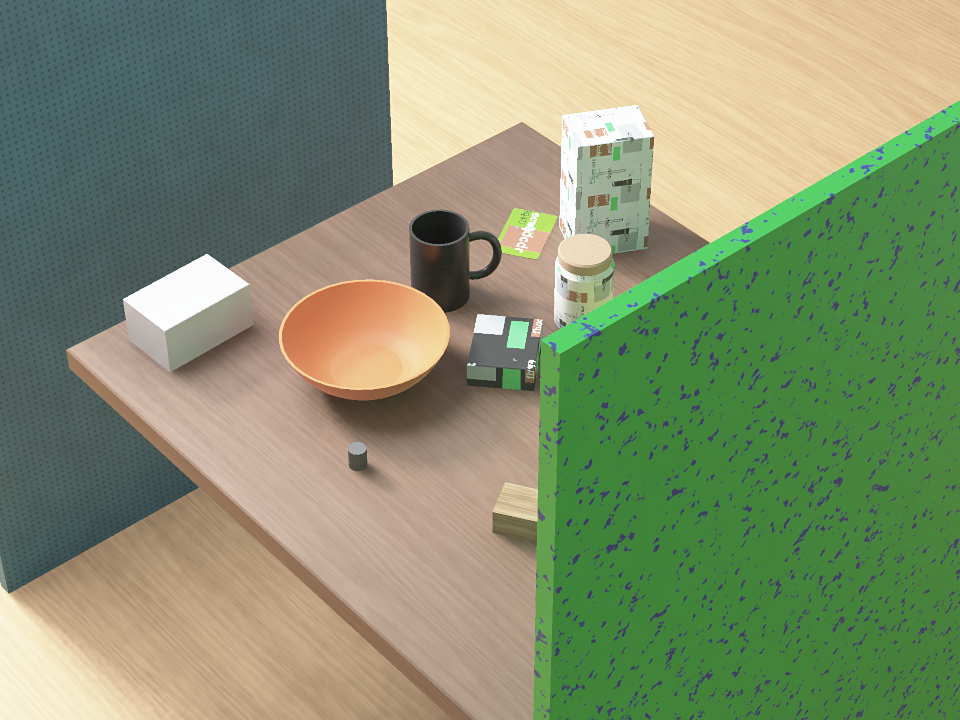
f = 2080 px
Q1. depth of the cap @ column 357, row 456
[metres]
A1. 2.10

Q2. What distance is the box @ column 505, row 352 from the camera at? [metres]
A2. 2.21

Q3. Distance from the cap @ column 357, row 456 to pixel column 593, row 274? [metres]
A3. 0.33

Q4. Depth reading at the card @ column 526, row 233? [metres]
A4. 2.41

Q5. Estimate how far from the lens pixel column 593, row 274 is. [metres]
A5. 2.21

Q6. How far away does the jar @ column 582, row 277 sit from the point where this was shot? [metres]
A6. 2.22

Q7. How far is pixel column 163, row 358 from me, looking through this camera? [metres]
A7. 2.23

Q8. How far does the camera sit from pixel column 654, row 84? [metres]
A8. 3.75

